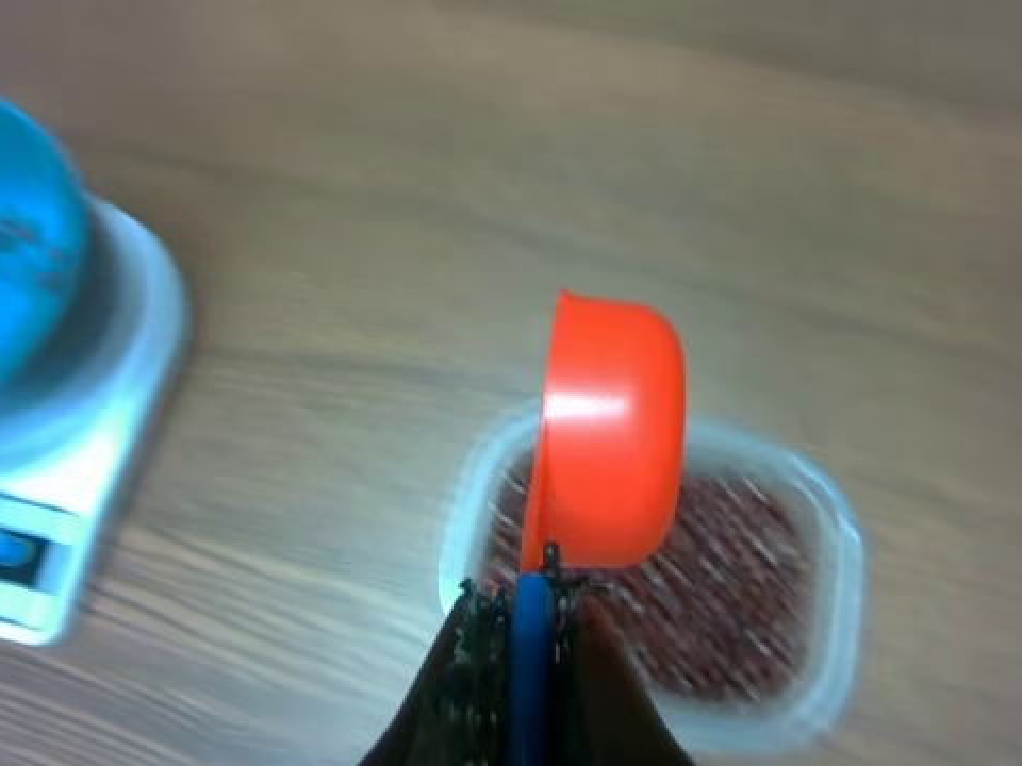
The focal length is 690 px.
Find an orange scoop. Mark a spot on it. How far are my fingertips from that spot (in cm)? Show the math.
Where the fingertips would meet: pixel (549, 634), depth ≈ 9.5 cm
Orange scoop: pixel (610, 437), depth ≈ 13.0 cm
Ahead = object depth − fingertip depth = 13.0 − 9.5 = 3.5 cm
Right of the fingertips ≈ 1.1 cm
Down from the fingertips ≈ -2.4 cm
Total distance = √(ahead² + right² + down²) = √(3.5² + 1.1² + (-2.4)²) = 4.4 cm
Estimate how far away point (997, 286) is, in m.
0.38
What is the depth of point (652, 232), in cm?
39.8
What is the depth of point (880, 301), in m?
0.38
